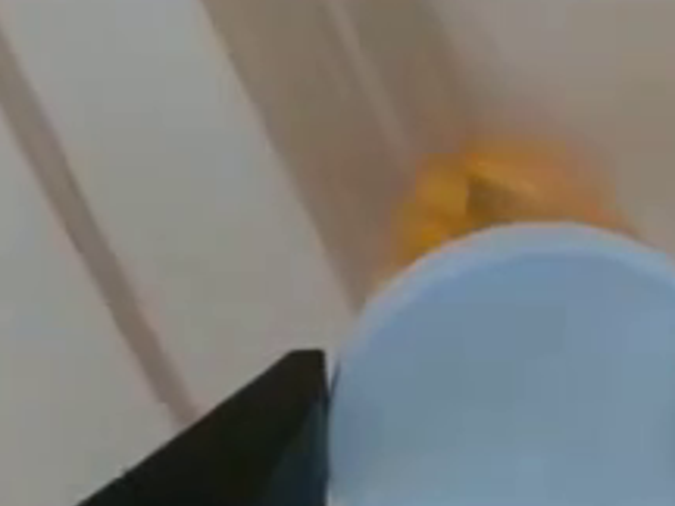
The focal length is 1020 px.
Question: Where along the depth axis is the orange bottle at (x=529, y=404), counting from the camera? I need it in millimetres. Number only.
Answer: 100

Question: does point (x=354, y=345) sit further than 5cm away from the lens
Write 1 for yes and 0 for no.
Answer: 1

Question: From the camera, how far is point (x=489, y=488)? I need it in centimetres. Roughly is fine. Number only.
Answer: 10

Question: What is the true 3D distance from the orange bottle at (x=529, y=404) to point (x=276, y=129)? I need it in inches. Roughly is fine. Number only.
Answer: 4

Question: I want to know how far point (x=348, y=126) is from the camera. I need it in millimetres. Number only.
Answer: 180

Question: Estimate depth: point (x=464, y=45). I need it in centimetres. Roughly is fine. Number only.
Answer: 17

